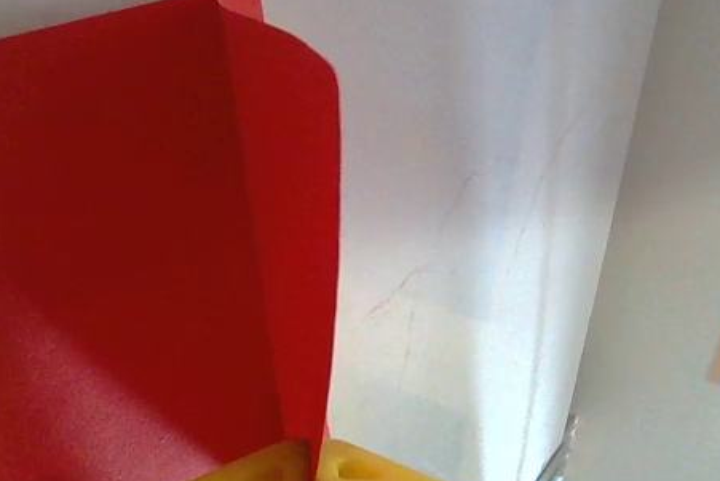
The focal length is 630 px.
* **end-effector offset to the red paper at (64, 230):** Left 0.043 m, up 0.026 m, forward 0.029 m.
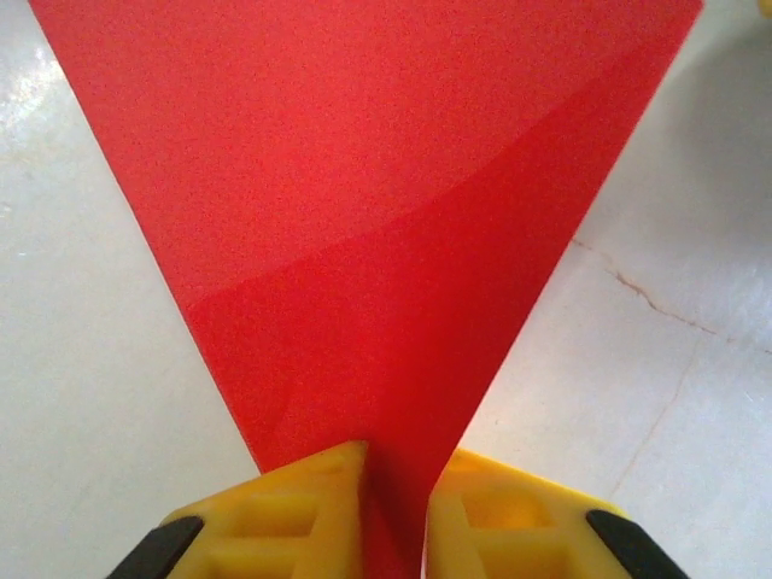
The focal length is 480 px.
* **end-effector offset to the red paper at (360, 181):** Left 0.007 m, up 0.051 m, forward 0.021 m.
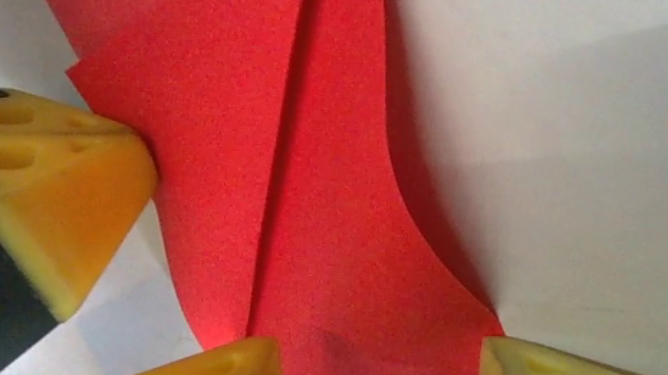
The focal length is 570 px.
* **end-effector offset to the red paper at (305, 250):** Left 0.015 m, up 0.007 m, forward 0.023 m.
